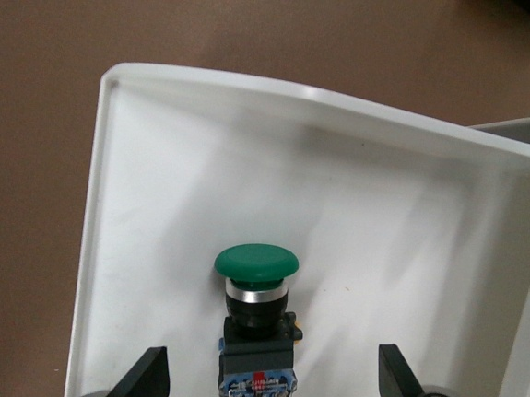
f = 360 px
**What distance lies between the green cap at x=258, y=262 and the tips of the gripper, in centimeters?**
4.2 centimeters

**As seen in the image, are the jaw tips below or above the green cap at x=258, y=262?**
below

